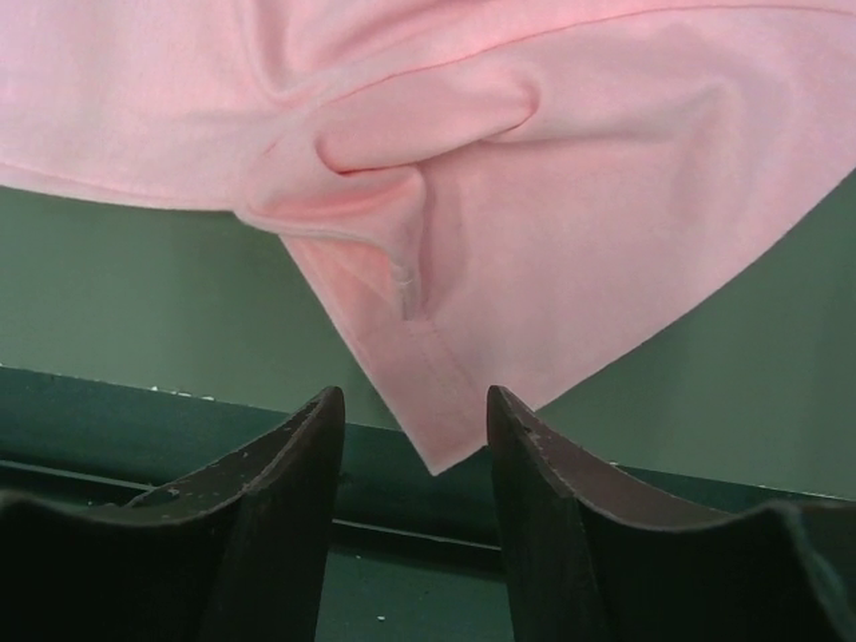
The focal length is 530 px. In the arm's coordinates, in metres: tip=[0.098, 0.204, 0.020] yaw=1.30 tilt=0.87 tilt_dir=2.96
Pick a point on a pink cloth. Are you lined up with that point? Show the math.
Pink cloth: pixel (506, 186)
Where the gripper would land if lowered vertically: (420, 390)
Offset right in the picture ≈ 0.025 m
Offset up in the picture ≈ 0.062 m
Picture right, in the arm's axes = (cos(yaw), sin(yaw)) = (cos(1.30), sin(1.30)) = (0.267, 0.964)
Picture up, in the arm's axes = (-sin(yaw), cos(yaw)) = (-0.964, 0.267)
Move = offset right × picture right + offset up × picture up = 0.025 × (0.267, 0.964) + 0.062 × (-0.964, 0.267) = (-0.053, 0.041) m
New position = tip + move = (0.098, 0.204) + (-0.053, 0.041) = (0.045, 0.245) m
Length of the move = √((-0.053)² + 0.041²) = 0.067 m
Lined up (within 0.02 m)? 0.067 ≥ 0.02, so no
